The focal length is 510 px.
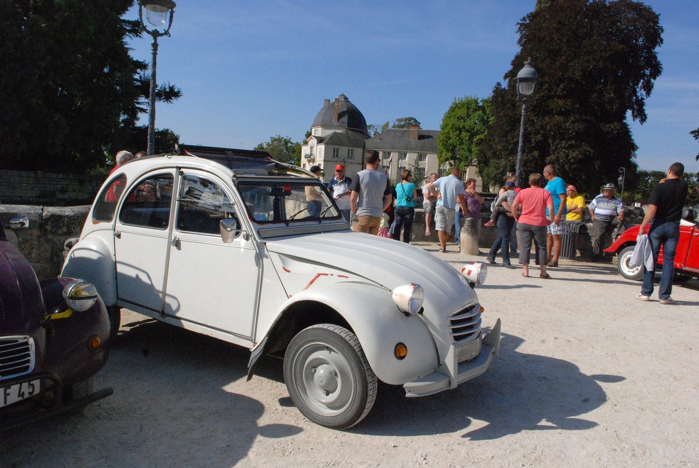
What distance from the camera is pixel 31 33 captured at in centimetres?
2133

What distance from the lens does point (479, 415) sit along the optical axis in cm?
383

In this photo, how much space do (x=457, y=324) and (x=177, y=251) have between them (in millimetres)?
2455

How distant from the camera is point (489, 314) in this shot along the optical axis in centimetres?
648

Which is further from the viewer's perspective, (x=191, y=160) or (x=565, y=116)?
(x=565, y=116)

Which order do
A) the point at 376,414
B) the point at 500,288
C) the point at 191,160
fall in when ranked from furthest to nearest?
1. the point at 500,288
2. the point at 191,160
3. the point at 376,414

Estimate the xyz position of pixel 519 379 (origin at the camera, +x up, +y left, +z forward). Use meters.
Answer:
(-1.30, -1.53, 4.55)

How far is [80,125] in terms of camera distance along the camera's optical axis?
24.8 metres

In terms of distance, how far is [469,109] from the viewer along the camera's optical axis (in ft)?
239

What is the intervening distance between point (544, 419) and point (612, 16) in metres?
36.7

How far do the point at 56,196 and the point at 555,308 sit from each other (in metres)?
23.7

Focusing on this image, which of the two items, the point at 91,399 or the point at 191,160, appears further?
the point at 191,160

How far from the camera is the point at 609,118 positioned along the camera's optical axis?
33219 mm

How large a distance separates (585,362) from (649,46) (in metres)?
35.8

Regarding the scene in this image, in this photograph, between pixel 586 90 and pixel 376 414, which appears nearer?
pixel 376 414

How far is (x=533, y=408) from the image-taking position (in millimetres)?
3994

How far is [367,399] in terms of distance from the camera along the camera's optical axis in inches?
131

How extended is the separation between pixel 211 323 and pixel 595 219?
408 inches

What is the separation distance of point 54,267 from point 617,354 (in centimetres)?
699

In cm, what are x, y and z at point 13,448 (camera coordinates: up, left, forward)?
(-134, 210, 317)

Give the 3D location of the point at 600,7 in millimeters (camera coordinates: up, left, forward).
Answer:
(14663, -16269, 33000)

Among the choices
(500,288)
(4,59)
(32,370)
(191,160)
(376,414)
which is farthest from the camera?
(4,59)

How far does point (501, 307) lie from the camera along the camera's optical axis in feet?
22.5
